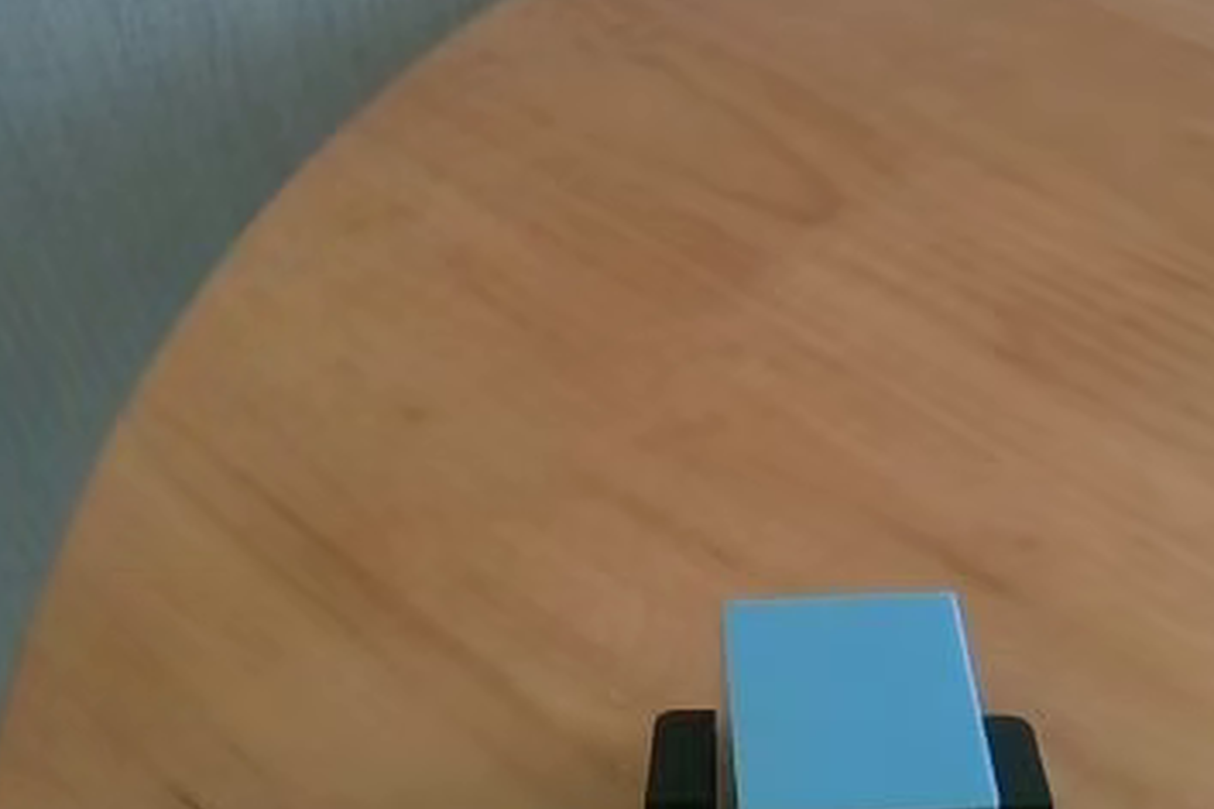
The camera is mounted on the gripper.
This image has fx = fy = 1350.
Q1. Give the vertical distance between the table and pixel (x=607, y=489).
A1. 0.0 cm

